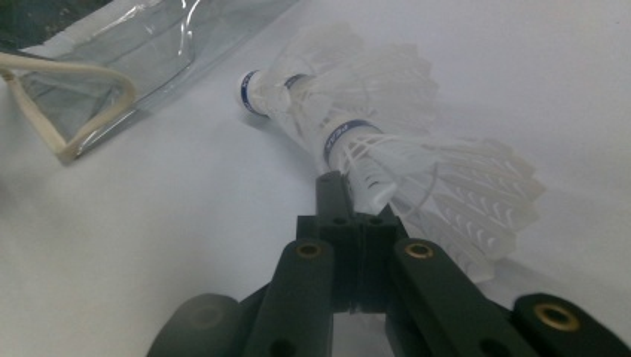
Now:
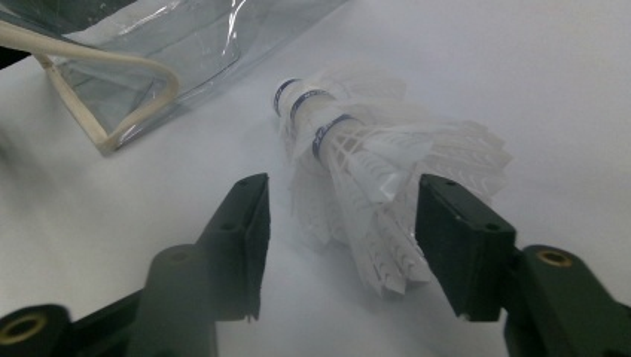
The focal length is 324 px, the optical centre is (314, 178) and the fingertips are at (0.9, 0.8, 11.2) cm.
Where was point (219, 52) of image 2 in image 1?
[175, 57]
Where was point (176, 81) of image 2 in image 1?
[134, 87]
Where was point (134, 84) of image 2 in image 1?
[93, 91]
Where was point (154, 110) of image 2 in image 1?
[112, 117]
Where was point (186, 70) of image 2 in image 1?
[144, 76]
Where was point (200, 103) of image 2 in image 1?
[159, 106]
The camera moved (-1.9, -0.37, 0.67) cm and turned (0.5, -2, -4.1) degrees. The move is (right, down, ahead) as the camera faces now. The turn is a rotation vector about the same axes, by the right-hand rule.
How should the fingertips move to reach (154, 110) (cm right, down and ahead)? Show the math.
Same point in image 1: (112, 117)
Lens distortion: small
Without the rotation = (112, 117) rotated by (-0.5, 2, 4.1) degrees = (132, 108)
Parallax in x = 132 - 154 = -22 px
Pixels from centre = 132 - 314 = -182 px
Depth = (focal length * move right - pixels from centre * move ahead) / parallax = (324 * (-1.9) - (-182) * 0.67) / (-22) = (-615.6 - (-121.94)) / (-22) = -493.66 / (-22) = 22.4 cm
Right of the camera = (x - centre x) * depth / focal length = (154 - 314) * 22.4 / 324 = -11.1 cm
Down from the camera = (y - centre y) * depth / focal length = (110 - 178) * 22.4 / 324 = -4.7 cm
From the fingertips = (right, down, depth) - fingertips = (-11.1, -4.7, 22.4) - (0.9, 0.8, 11.2) = (-12.0, -5.5, 11.2) cm
Between the fingers? no
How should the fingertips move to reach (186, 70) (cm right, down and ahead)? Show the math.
Same point in image 1: (144, 76)
Lens distortion: small
Without the rotation = (144, 76) rotated by (-0.5, 2, 4.1) degrees = (166, 70)
Parallax in x = 166 - 186 = -20 px
Pixels from centre = 166 - 314 = -148 px
Depth = (focal length * move right - pixels from centre * move ahead) / parallax = (324 * (-1.9) - (-148) * 0.67) / (-20) = (-615.6 - (-99.16)) / (-20) = -516.44 / (-20) = 25.8 cm
Right of the camera = (x - centre x) * depth / focal length = (186 - 314) * 25.8 / 324 = -10.2 cm
Down from the camera = (y - centre y) * depth / focal length = (70 - 178) * 25.8 / 324 = -8.6 cm
From the fingertips = (right, down, depth) - fingertips = (-10.2, -8.6, 25.8) - (0.9, 0.8, 11.2) = (-11.1, -9.4, 14.6) cm
Between the fingers? no
